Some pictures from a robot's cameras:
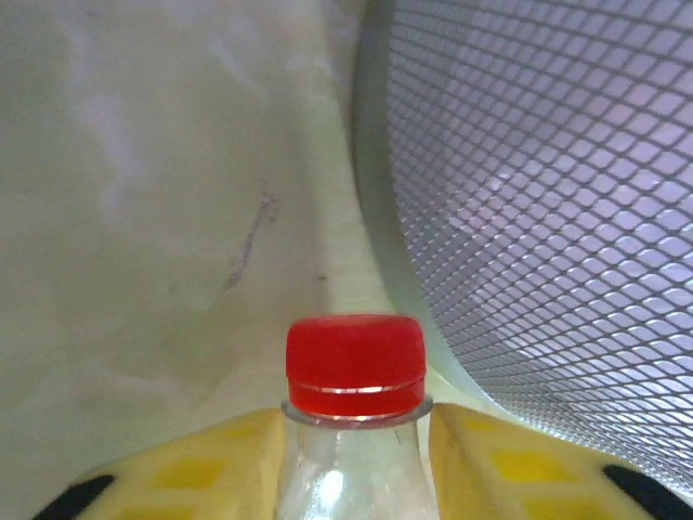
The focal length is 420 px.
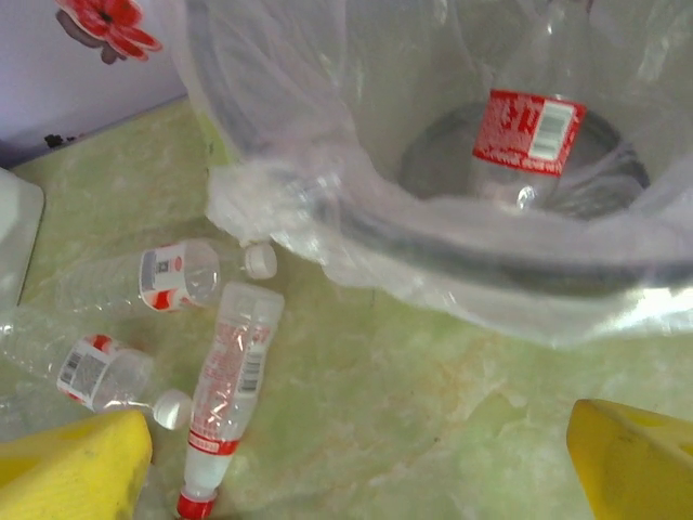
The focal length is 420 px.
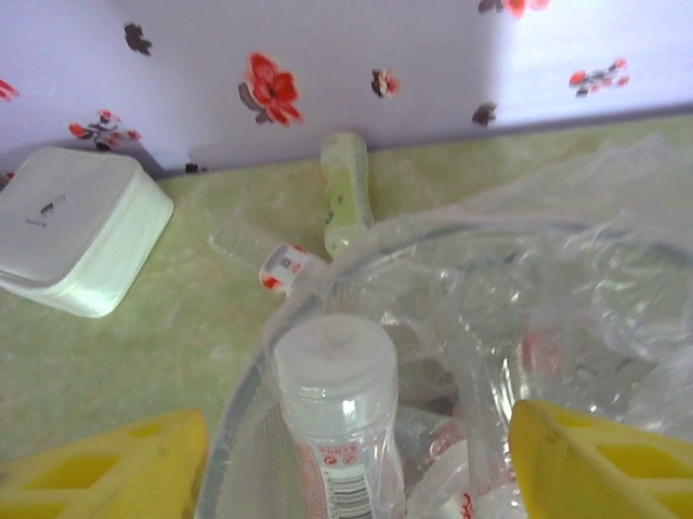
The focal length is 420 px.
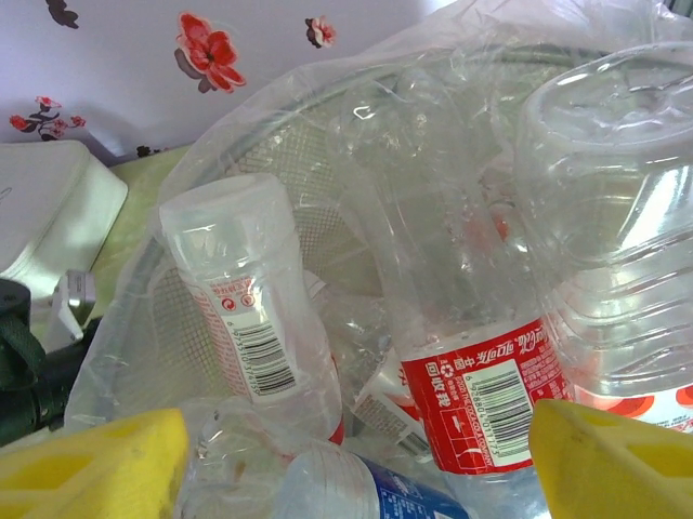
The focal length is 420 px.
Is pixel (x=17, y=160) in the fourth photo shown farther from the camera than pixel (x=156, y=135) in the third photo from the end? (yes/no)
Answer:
Yes.
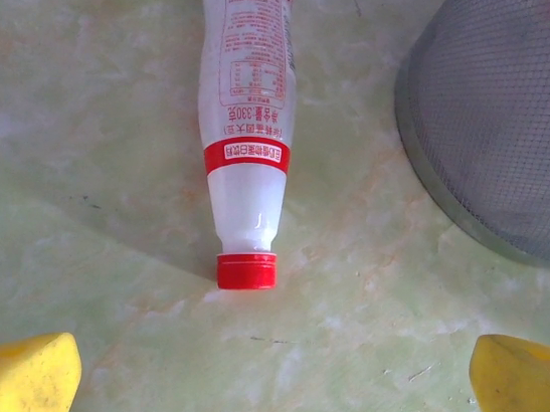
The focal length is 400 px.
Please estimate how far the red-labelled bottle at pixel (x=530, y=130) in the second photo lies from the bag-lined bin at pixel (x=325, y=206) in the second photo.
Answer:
18.0 cm.
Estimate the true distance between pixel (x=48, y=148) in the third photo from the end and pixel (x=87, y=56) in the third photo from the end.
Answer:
21.4 cm.
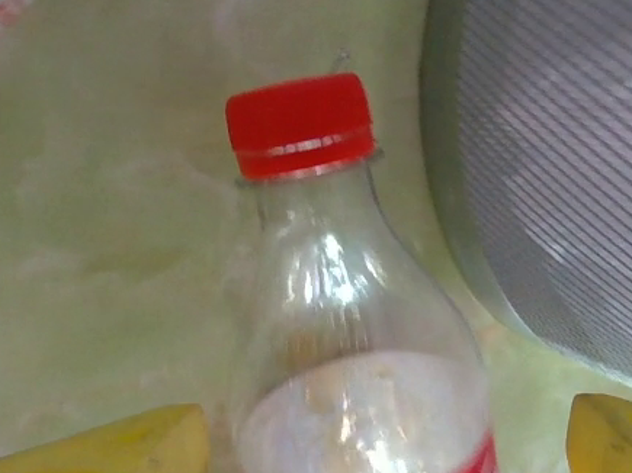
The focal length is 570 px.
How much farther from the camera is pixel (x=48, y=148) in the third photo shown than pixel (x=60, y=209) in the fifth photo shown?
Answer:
47.6 cm.
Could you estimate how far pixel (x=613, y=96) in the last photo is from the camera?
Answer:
12.1 cm.
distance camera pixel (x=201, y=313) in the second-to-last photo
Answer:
20.7 cm.
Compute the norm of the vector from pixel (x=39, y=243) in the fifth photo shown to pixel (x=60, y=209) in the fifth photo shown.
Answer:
2.0 cm.
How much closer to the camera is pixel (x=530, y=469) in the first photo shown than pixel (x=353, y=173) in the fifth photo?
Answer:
18.9 cm.
